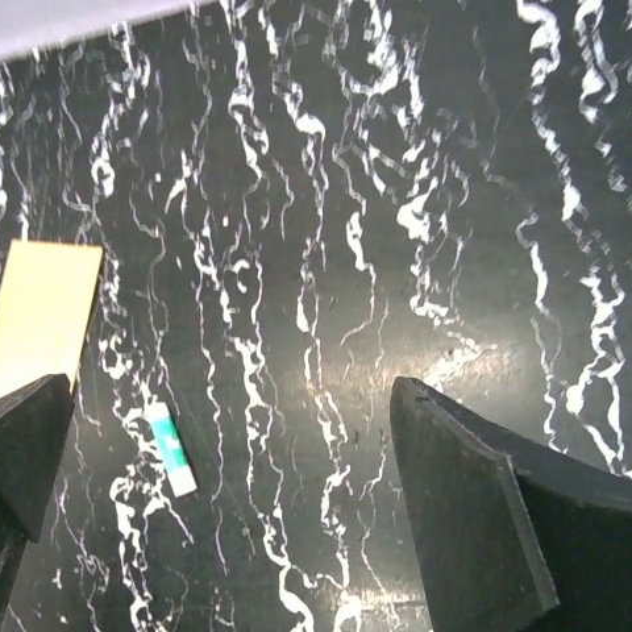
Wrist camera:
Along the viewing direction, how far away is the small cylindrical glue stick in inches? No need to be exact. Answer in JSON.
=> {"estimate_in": 19}
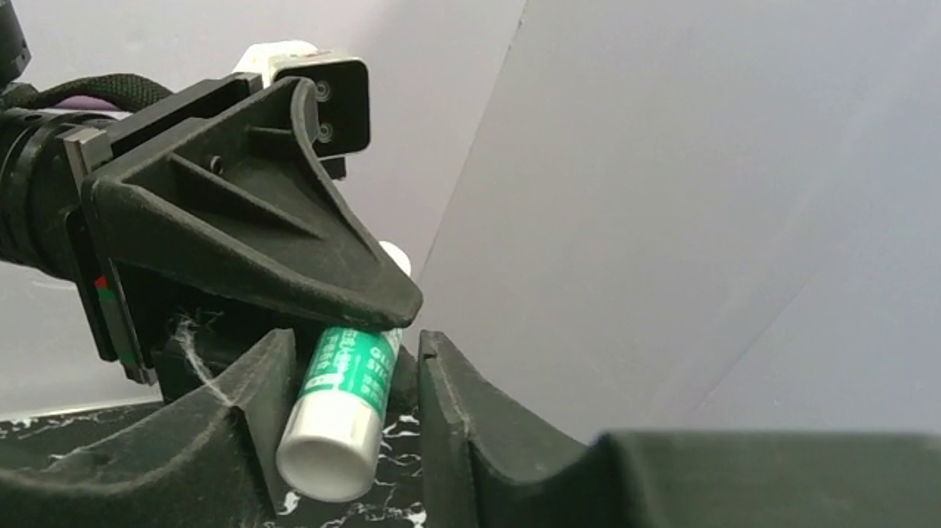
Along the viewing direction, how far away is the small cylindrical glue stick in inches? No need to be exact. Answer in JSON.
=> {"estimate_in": 5}
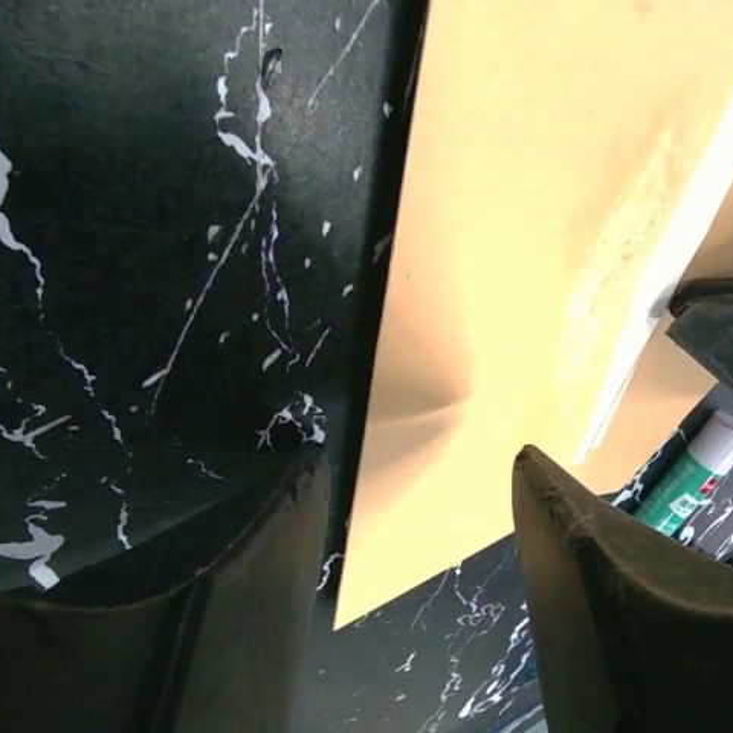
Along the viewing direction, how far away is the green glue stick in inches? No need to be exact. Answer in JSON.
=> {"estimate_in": 11}
